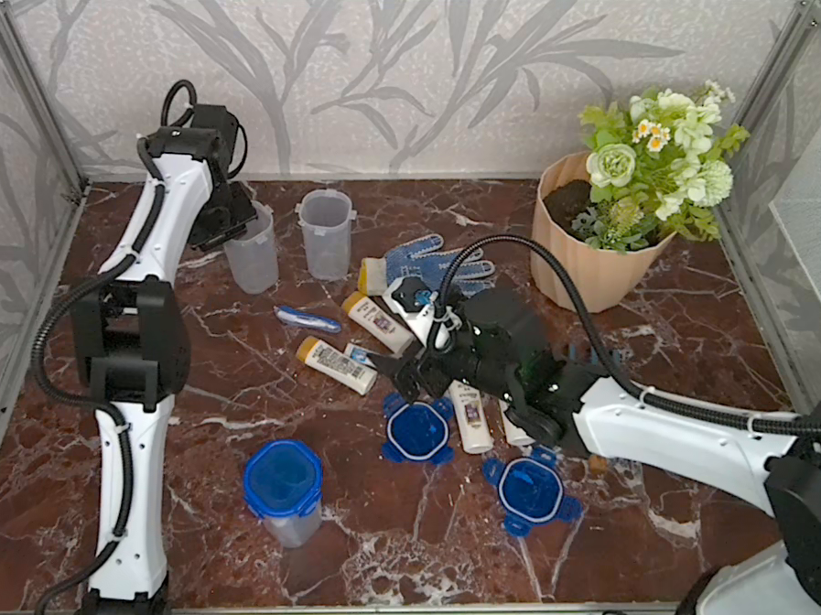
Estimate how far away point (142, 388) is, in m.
0.65
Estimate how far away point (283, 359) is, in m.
1.00
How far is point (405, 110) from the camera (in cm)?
116.6
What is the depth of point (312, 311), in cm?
105.5
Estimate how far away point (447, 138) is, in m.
1.22
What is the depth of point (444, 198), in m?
1.21
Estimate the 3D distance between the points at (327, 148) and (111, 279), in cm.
66.7
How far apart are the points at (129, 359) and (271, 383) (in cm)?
35.8
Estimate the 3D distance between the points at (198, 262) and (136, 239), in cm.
46.8
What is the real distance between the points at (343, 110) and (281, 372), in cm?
46.2
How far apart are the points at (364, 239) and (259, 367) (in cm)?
29.1
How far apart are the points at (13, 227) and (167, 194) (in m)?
0.52
